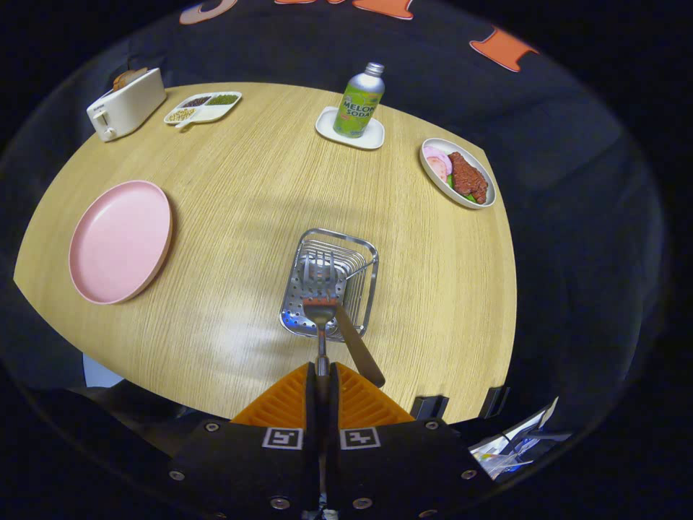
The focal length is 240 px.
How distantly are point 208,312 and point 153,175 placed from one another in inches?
11.49

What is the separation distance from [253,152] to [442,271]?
0.381 m

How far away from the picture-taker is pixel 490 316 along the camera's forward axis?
0.345 meters

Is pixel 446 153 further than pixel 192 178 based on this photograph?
Yes

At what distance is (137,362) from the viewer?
0.615 ft

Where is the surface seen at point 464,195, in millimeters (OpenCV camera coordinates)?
(233, -146, 408)

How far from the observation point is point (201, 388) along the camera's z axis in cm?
20.6

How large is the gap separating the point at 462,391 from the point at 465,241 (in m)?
0.288

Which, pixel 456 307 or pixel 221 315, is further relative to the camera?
pixel 456 307

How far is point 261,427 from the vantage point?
0.192 ft

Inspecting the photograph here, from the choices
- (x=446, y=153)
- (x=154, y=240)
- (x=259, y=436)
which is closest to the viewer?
(x=259, y=436)

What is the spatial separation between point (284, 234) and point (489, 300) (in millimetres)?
356

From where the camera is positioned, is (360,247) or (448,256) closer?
(360,247)

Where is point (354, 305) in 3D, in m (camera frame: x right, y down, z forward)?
(0.011, 0.064, 0.290)

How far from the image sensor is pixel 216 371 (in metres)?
0.220

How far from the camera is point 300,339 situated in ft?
0.859

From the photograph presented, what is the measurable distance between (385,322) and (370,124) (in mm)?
447

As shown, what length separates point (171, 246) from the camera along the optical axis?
0.835 ft

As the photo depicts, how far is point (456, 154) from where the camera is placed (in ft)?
1.422

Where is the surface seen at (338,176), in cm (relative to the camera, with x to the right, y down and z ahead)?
(-1.1, -15.5, 36.1)

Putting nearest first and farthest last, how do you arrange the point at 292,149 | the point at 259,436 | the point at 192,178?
the point at 259,436
the point at 192,178
the point at 292,149

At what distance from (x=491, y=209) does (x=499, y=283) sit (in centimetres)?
19.2

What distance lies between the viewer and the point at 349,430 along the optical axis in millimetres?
62
